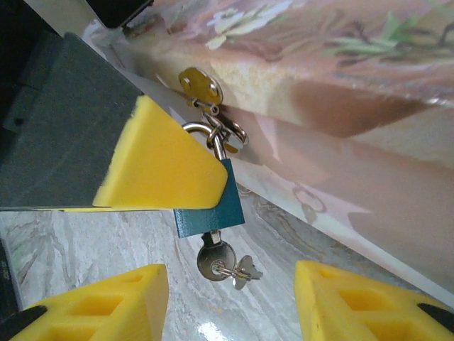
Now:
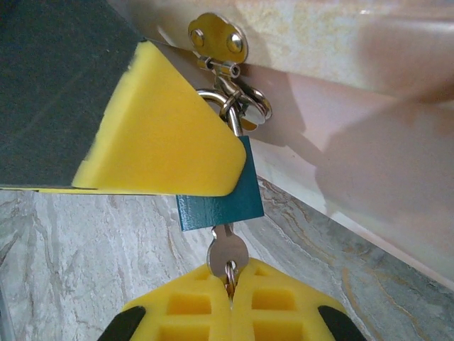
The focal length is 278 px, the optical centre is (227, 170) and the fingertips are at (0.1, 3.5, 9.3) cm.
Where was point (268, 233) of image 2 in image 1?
[264, 235]
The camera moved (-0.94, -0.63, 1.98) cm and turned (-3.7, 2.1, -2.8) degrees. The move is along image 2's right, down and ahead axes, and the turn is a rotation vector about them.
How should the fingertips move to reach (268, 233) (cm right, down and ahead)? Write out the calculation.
Same point in image 1: (264, 235)
Lens distortion: small
With the camera's turn undone = (264, 235) rotated by (3.7, -2.1, 2.8) degrees = (251, 218)
Disparity in x = 251 - 268 = -17 px
Pixels from centre = 251 - 227 = 24 px
Depth = (focal length × move right - pixels from centre × move ahead) / disparity = (278 × (-0.94) - 24 × 1.98) / (-17) = (-261.32 - 47.52) / (-17) = -308.84 / (-17) = 18.2 cm
Right of the camera = (x - centre x) × depth / focal length = (268 - 227) × 18.2 / 278 = 2.7 cm
Down from the camera = (y - centre y) × depth / focal length = (233 - 170) × 18.2 / 278 = 4.1 cm
Offset = (right, down, depth) - fingertips = (2.7, 4.1, 18.2) - (0.1, 3.5, 9.3) = (2.6, 0.6, 8.9) cm
Would closing now pinch that exact spot? no
